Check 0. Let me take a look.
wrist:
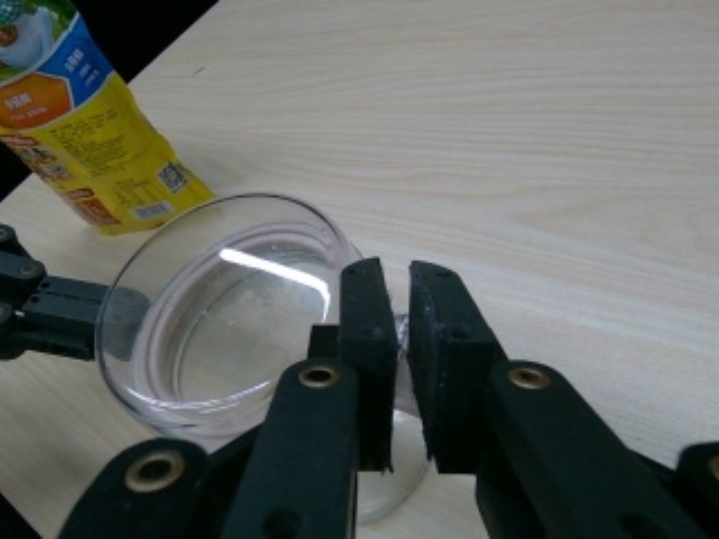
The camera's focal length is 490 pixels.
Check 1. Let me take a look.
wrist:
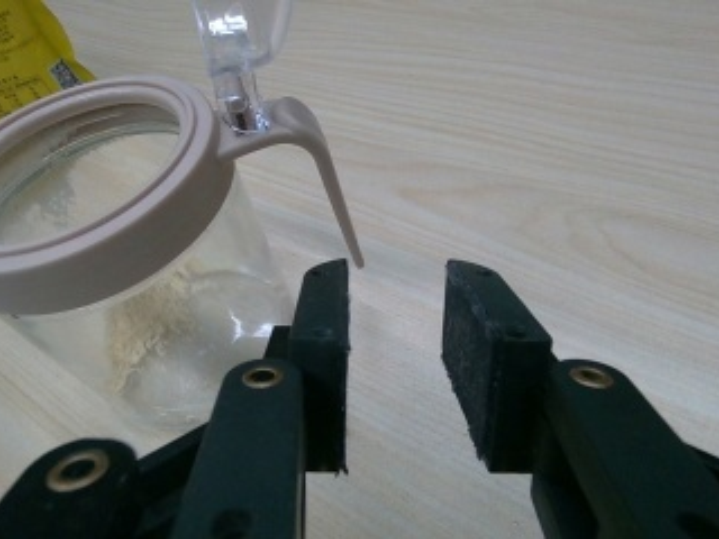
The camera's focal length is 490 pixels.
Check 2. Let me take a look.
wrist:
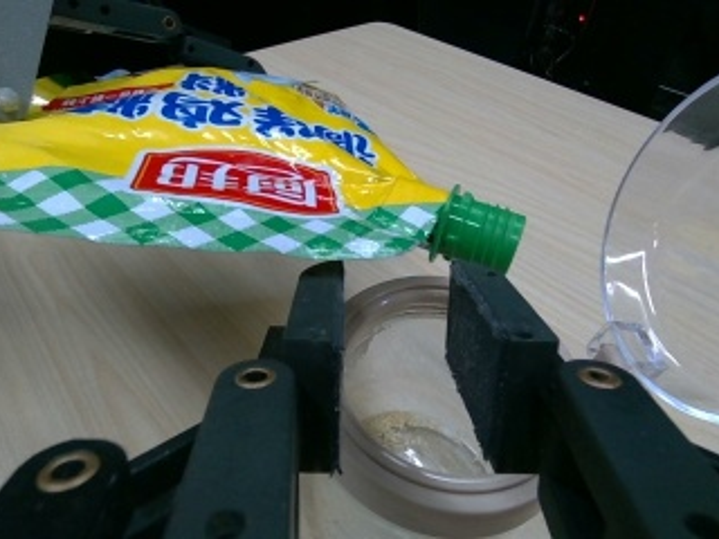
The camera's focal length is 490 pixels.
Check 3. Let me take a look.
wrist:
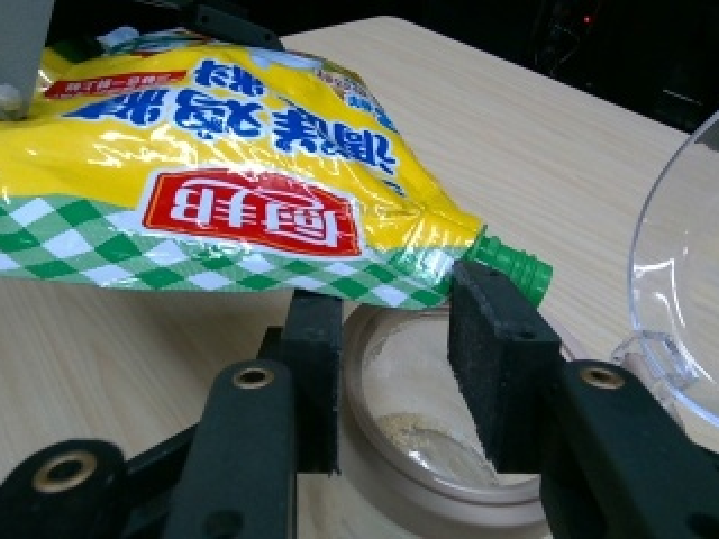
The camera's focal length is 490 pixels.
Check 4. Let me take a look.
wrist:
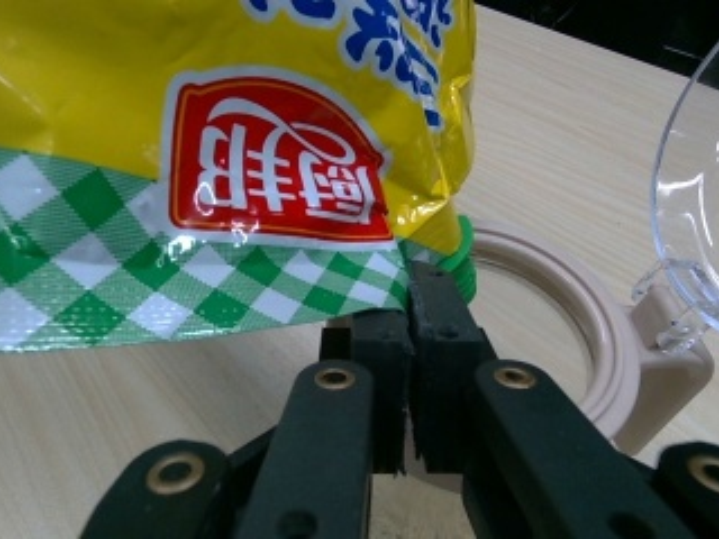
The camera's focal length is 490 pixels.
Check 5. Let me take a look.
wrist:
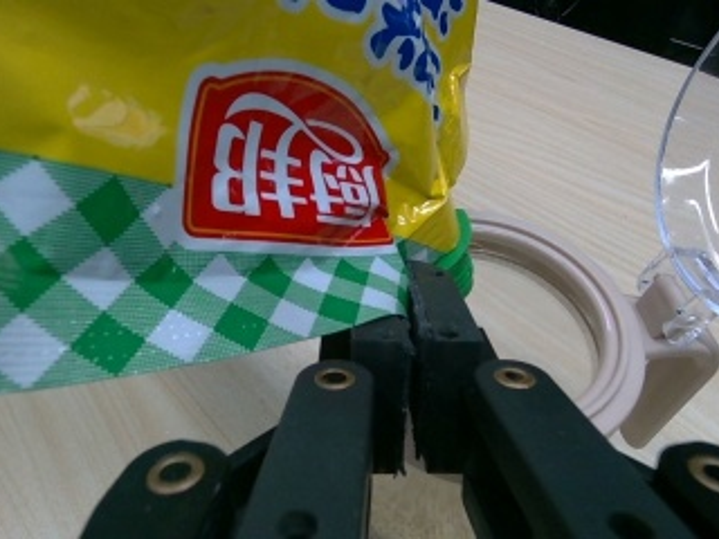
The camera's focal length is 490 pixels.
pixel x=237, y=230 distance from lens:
9cm
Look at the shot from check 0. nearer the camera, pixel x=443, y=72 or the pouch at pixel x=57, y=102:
the pouch at pixel x=57, y=102
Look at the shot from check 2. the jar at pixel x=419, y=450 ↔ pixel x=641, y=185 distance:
14cm
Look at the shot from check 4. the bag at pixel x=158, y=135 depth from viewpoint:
7cm
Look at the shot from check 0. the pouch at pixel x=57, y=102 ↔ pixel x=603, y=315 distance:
31cm
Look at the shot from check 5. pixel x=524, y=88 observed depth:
42cm
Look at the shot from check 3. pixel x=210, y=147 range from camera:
12cm
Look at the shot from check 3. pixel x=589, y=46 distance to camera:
183cm
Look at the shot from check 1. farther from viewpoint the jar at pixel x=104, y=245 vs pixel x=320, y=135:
pixel x=320, y=135
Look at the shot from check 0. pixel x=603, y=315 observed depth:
21cm
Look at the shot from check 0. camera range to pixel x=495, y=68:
35cm
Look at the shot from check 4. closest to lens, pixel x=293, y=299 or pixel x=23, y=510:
pixel x=293, y=299
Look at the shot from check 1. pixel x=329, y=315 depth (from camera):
8cm
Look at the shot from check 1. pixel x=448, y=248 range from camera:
21cm
